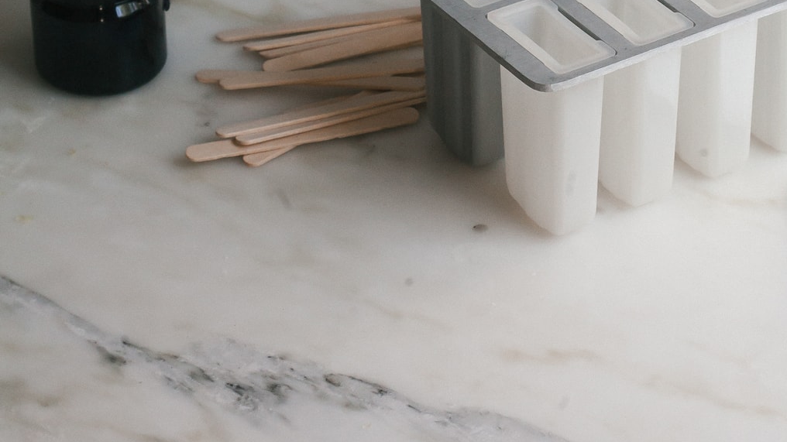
The pile of popsicle sticks is less than 400 millimeters from camera, true?
=> Nope
camera to the wooden popsicle stick at (322, 73) distance pls
Use millimetres.
=> About 1027 millimeters
If you measured straight from the surface at (121, 200) to the pile of popsicle sticks at (330, 70) with a ruler, what would you get in millimetres?
=> About 127 millimeters
How far is it from the wooden popsicle stick at (322, 73) over to the surface at (177, 247) in millimetres?
=> About 129 millimeters
What's the depth of the surface at (177, 247) in this frame in millimetres?
=> About 934 millimeters
How far do you reckon the surface at (326, 373) is from the surface at (61, 118) in millimetres?
=> About 205 millimeters
